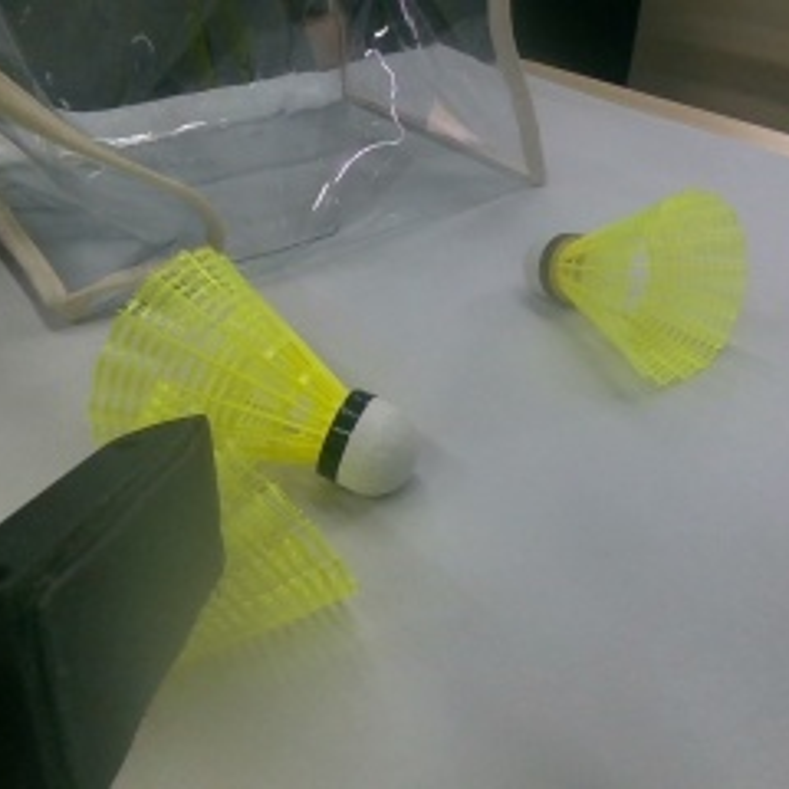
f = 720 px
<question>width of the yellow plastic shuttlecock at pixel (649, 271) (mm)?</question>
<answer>59mm</answer>
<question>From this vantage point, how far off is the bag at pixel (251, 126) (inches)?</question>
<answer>17.7in</answer>
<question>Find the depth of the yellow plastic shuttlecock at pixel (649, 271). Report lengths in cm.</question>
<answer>26.7cm</answer>
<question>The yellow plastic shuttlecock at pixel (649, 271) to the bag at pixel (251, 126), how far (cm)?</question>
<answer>30.4cm</answer>
